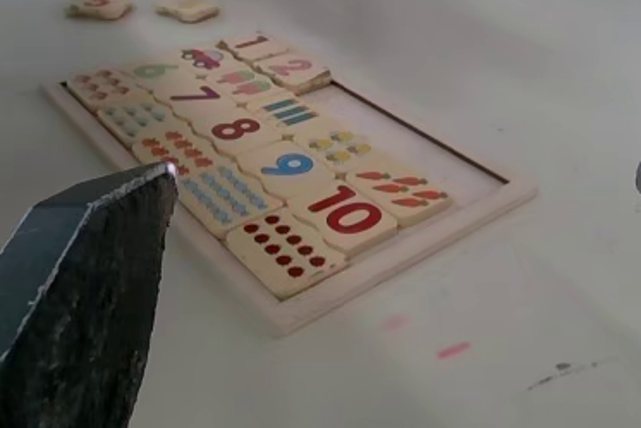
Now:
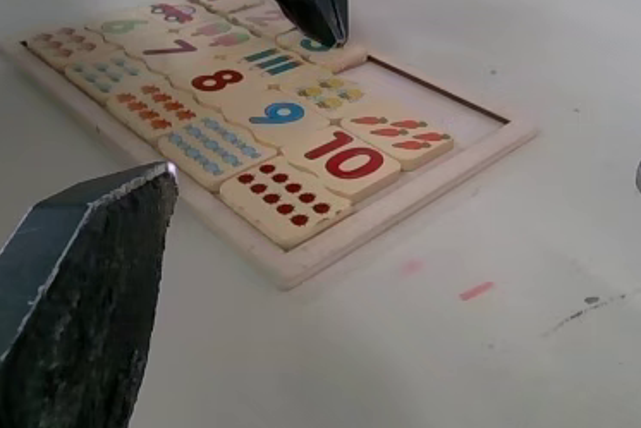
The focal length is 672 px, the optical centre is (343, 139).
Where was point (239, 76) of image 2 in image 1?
[256, 125]
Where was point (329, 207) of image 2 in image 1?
[324, 260]
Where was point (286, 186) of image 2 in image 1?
[287, 238]
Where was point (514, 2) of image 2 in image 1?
[531, 58]
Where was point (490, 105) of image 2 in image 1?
[491, 164]
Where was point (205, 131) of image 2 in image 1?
[219, 179]
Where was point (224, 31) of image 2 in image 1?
[247, 79]
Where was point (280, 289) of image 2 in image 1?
[272, 337]
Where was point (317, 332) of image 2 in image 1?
[300, 381]
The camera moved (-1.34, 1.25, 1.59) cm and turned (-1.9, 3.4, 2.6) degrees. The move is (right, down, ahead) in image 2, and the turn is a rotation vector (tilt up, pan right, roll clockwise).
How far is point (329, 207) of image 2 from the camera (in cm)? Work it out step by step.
Match in image 1: (324, 260)
Lens distortion: small
Corrected for the turn = (324, 260) rotated by (1.9, -3.4, -2.6) degrees = (289, 239)
Parallax in x = 289 - 329 = -40 px
Pixels from centre = 289 - 343 = -54 px
Depth = (focal length * move right - pixels from centre * move ahead) / parallax = (672 * (-1.34) - (-54) * 1.59) / (-40) = (-900.48 - (-85.86)) / (-40) = -814.62 / (-40) = 20.4 cm
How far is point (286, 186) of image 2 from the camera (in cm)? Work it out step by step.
Match in image 1: (287, 238)
Lens distortion: small
Corrected for the turn = (287, 238) rotated by (1.9, -3.4, -2.6) degrees = (251, 219)
Parallax in x = 251 - 286 = -35 px
Pixels from centre = 251 - 343 = -92 px
Depth = (focal length * move right - pixels from centre * move ahead) / parallax = (672 * (-1.34) - (-92) * 1.59) / (-35) = (-900.48 - (-146.28)) / (-35) = -754.2 / (-35) = 21.5 cm
